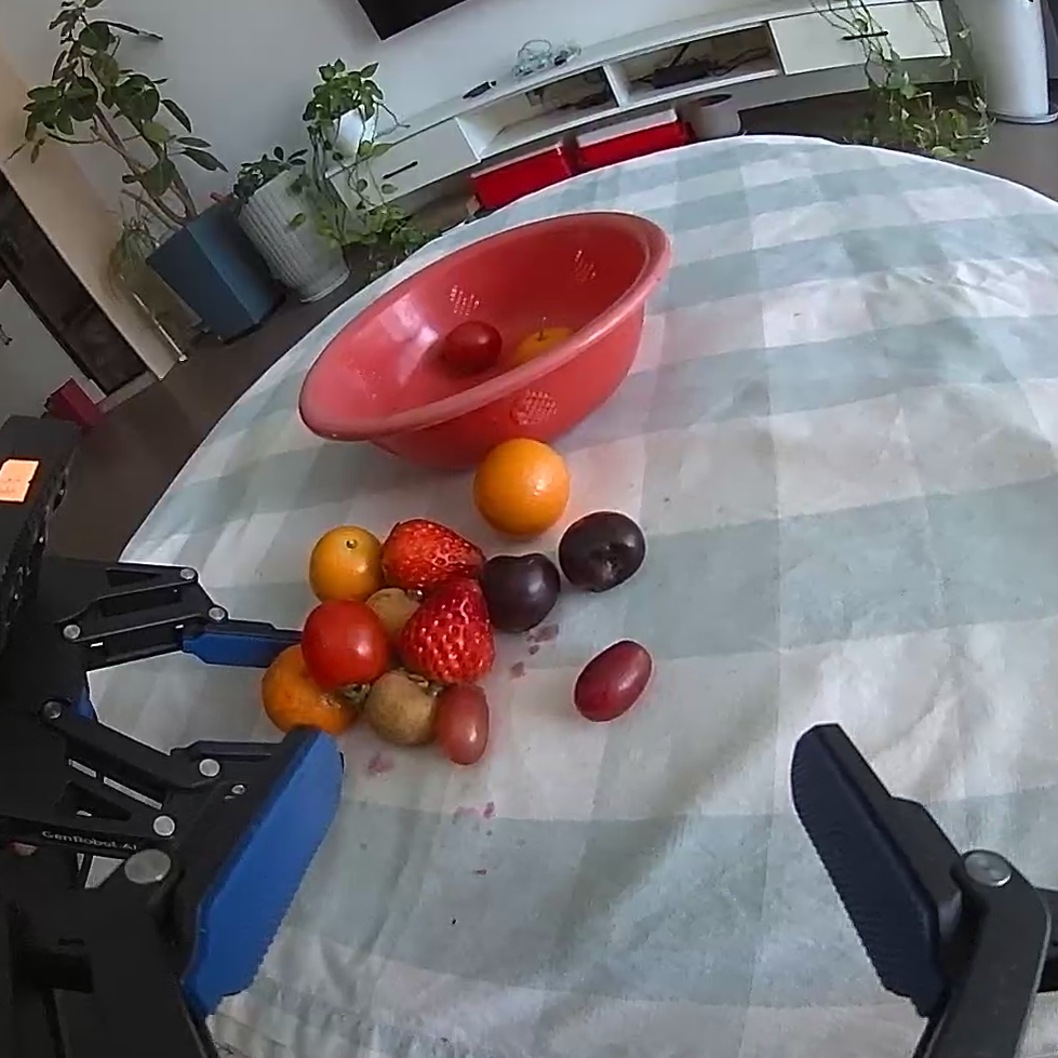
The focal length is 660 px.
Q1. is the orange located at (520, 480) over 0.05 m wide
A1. No.

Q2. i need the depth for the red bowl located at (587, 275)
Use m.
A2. 0.351 m.

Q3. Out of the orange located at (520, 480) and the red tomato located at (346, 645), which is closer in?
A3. The red tomato.

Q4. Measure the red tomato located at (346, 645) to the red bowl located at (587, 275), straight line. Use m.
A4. 0.248 m.

